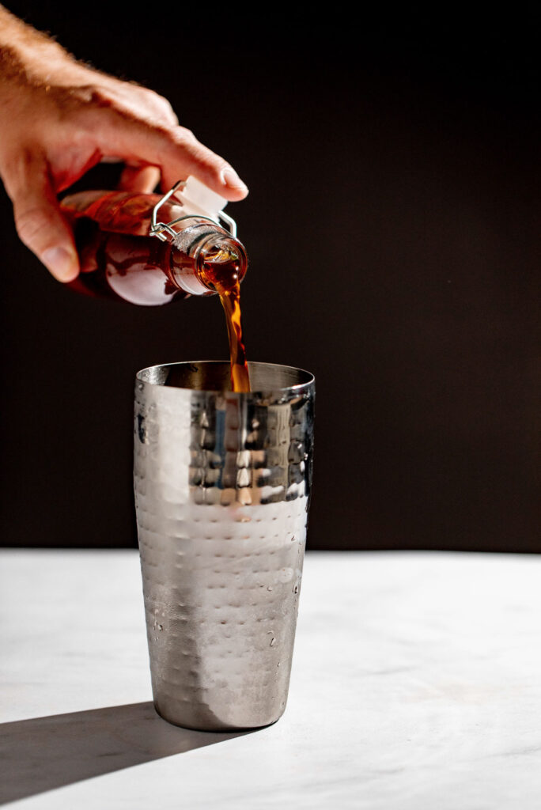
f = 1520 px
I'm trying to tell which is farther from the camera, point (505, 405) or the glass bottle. point (505, 405)
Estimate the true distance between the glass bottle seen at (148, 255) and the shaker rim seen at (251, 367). 3.4 inches
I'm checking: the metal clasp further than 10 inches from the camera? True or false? true
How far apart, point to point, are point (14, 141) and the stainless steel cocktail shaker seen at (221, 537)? 11.8 inches
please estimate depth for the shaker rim 30.6 inches
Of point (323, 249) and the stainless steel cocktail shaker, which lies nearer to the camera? the stainless steel cocktail shaker
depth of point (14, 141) 34.7 inches
